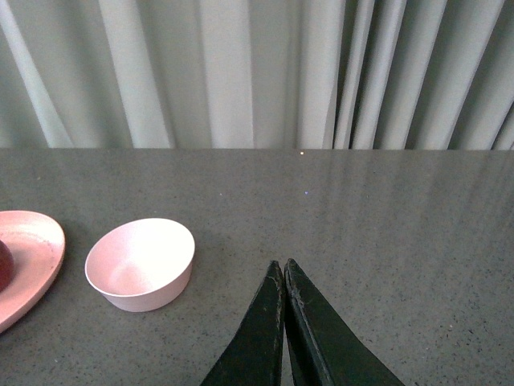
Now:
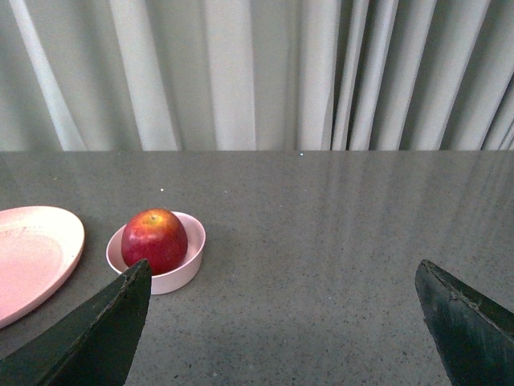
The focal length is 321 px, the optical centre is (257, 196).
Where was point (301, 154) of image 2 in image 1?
[301, 153]
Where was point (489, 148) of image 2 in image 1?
[500, 147]
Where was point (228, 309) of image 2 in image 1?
[221, 329]
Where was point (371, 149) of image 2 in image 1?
[376, 148]
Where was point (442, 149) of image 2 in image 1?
[450, 148]
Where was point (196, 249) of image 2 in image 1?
[184, 262]
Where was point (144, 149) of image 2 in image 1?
[135, 146]
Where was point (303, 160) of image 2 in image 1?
[304, 159]
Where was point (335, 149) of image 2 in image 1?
[337, 147]
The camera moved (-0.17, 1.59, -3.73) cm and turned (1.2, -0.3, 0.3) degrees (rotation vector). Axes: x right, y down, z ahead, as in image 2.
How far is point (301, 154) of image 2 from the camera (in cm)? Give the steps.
Same point in image 1: (301, 153)
Lens distortion: small
Without the rotation = (301, 153) rotated by (-1.2, 0.3, -0.3) degrees = (302, 160)
Shift in y = 160 - 154 = 6 px, too small to triangulate
Estimated depth: about 70.8 cm
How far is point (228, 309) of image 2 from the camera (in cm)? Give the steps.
Same point in image 1: (221, 329)
Lens distortion: small
Without the rotation = (221, 329) rotated by (-1.2, 0.3, -0.3) degrees = (223, 337)
Shift in y = 337 - 309 = 28 px
Pixels from centre = 337 - 196 = 141 px
Depth = (focal length * move down - pixels from centre * move ahead) / shift = (321 * 1.59 - 141 * (-3.73)) / 28 = (510.39 - (-525.93)) / 28 = 1036.32 / 28 = 37.0 cm
